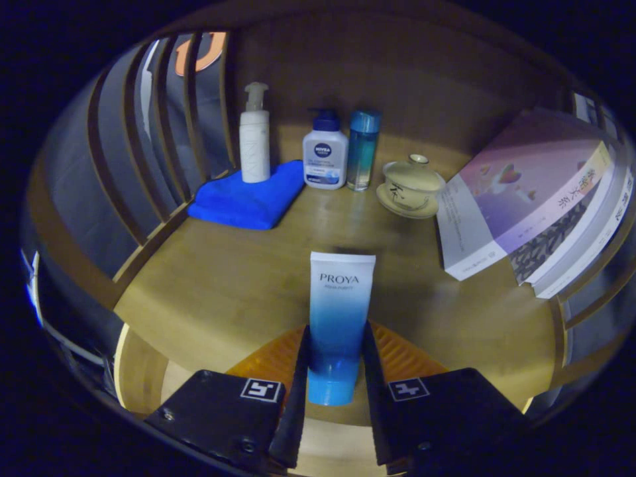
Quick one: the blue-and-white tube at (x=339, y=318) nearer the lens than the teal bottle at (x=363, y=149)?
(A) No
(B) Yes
(B) Yes
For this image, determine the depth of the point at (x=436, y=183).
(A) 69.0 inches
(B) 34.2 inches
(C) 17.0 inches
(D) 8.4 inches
(D) 8.4 inches
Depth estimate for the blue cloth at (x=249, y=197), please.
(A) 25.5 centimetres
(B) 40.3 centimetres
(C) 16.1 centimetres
(A) 25.5 centimetres
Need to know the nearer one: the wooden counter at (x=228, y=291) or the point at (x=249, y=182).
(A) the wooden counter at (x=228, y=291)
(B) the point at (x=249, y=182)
(A) the wooden counter at (x=228, y=291)
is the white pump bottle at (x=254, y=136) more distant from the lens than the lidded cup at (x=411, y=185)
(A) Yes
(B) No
(A) Yes
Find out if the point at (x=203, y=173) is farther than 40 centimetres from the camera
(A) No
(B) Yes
(A) No
